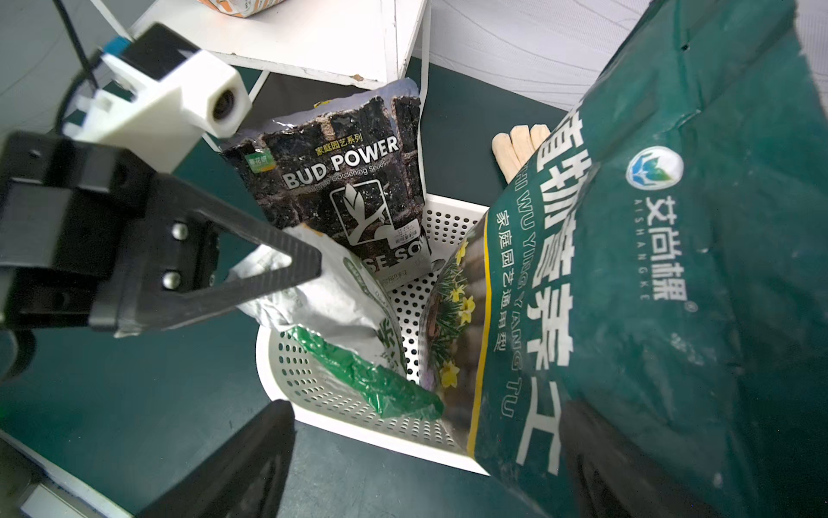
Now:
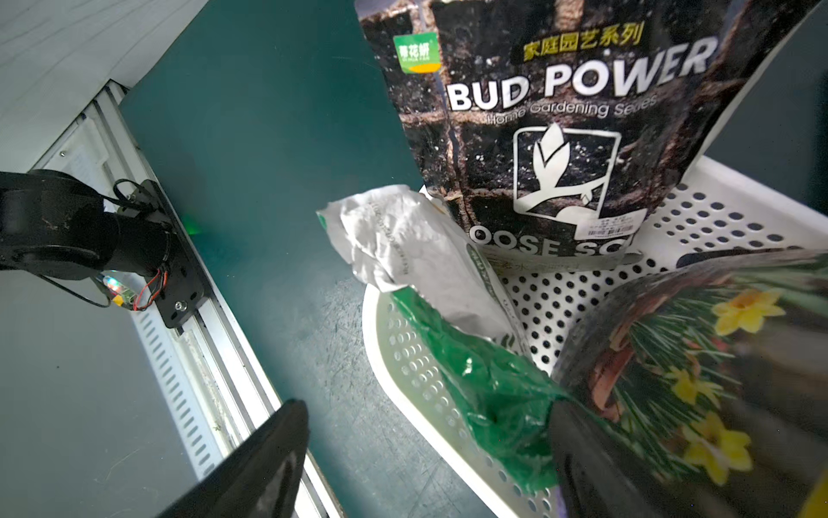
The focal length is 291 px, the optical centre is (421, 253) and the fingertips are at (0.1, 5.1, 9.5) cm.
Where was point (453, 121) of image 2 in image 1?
[292, 196]
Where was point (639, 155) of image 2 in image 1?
[395, 190]
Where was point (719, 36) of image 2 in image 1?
[394, 135]
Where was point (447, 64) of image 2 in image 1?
[279, 164]
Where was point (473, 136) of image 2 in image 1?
[307, 201]
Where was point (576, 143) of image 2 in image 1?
[362, 190]
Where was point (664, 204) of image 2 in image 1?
[429, 224]
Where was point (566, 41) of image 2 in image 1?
[333, 144]
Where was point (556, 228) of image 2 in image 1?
[378, 246]
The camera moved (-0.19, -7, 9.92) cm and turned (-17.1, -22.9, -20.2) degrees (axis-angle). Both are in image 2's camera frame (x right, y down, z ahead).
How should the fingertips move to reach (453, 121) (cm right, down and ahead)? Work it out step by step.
Same point in image 1: (292, 196)
Lens distortion: small, but non-square pixels can throw off triangulation
Depth by eye ≈ 15.7 cm
Right of the camera ≈ 1.7 cm
Down from the camera ≈ -6.6 cm
Offset = (right, down, depth) - fingertips = (1.7, -6.6, 15.7) - (0.1, 5.1, 9.5) = (1.6, -11.7, 6.2) cm
Between the fingers? no
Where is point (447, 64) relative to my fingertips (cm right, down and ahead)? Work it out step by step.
Same point in image 1: (279, 164)
Lens distortion: small, but non-square pixels can throw off triangulation
Depth by eye ≈ 13.3 cm
Right of the camera ≈ 1.2 cm
Down from the camera ≈ -8.0 cm
Offset = (right, down, depth) - fingertips = (1.2, -8.0, 13.3) - (0.1, 5.1, 9.5) = (1.1, -13.1, 3.8) cm
Between the fingers? no
